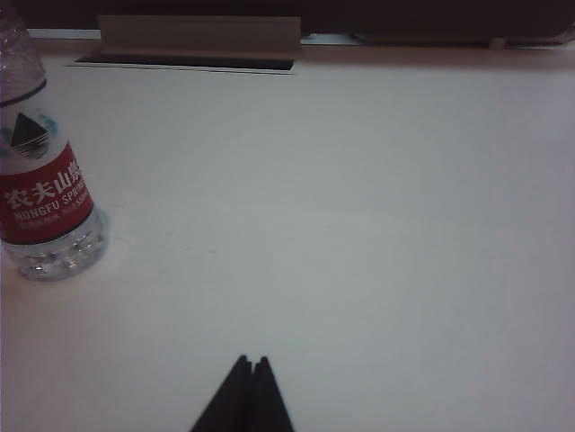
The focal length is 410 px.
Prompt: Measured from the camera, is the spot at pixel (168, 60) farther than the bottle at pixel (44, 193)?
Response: yes

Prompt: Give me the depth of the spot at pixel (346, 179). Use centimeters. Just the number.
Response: 38.6

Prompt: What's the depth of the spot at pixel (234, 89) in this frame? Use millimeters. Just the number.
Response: 579

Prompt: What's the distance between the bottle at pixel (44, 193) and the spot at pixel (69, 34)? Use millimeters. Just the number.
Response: 739

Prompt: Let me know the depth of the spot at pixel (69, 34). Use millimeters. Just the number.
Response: 833

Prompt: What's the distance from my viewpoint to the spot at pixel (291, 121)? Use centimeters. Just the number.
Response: 49.2

